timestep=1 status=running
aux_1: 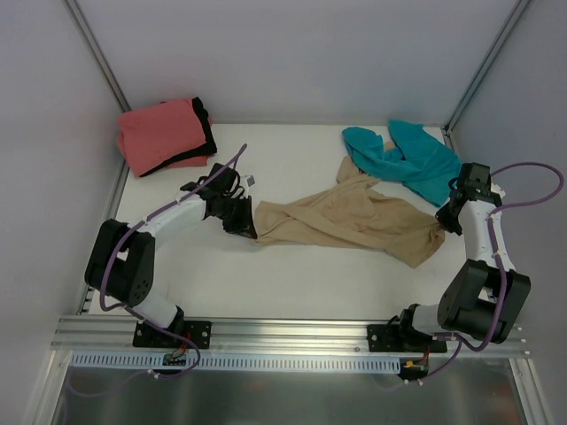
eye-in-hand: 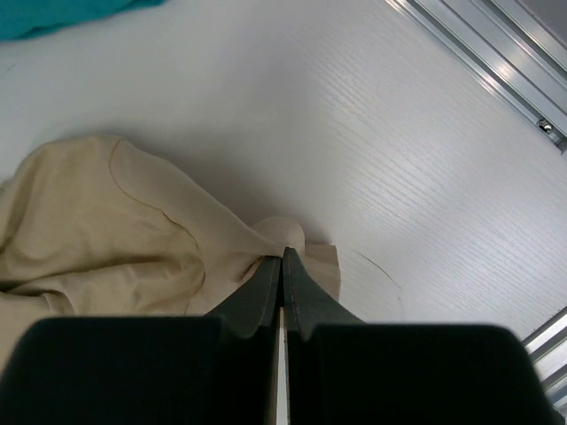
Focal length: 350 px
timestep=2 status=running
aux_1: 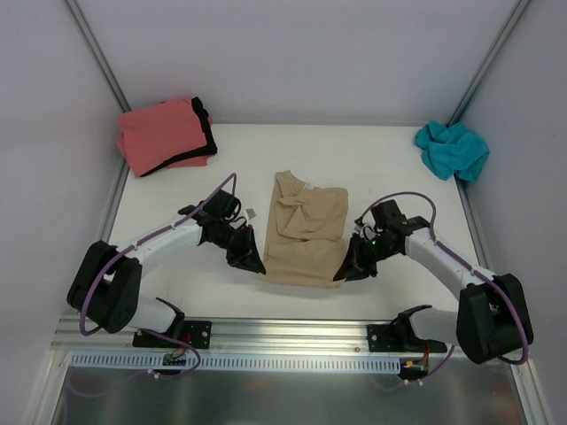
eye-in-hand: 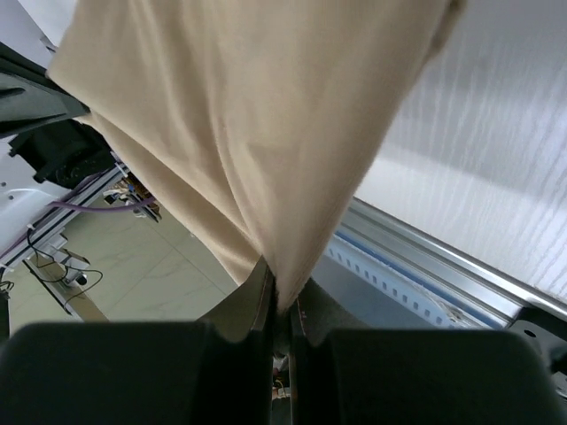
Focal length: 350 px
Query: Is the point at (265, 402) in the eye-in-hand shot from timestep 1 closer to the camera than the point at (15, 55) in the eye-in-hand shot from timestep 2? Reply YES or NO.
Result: YES
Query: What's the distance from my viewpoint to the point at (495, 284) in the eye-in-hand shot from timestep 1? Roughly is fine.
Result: 10 in
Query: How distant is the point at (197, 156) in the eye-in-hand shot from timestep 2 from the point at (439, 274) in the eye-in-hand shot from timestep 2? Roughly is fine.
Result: 7 in
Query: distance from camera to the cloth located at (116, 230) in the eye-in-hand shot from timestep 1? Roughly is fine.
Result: 9 in
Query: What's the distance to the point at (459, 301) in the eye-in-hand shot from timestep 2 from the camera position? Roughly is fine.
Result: 10 in
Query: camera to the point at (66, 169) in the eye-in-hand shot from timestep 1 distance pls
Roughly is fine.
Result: 9 in
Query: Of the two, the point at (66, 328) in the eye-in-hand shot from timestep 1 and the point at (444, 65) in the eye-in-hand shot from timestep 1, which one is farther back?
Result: the point at (444, 65) in the eye-in-hand shot from timestep 1
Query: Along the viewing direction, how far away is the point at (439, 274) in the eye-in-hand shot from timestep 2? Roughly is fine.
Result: 10 in
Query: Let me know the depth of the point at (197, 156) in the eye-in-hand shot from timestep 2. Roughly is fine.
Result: 7 in
